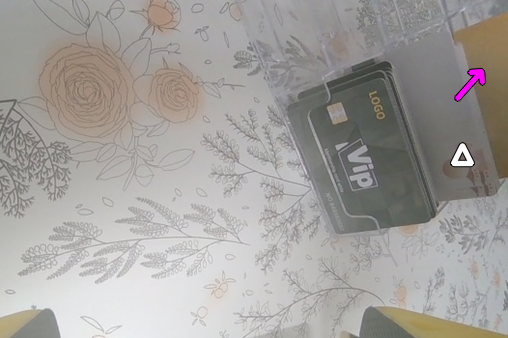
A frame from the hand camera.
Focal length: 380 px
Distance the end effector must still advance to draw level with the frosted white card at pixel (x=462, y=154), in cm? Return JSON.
{"estimate_cm": 12.1}

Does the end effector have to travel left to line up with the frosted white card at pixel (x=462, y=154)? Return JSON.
{"estimate": false}

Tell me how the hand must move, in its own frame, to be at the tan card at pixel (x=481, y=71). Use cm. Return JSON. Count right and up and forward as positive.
{"right_cm": 14.1, "up_cm": 4.2, "forward_cm": 12.9}

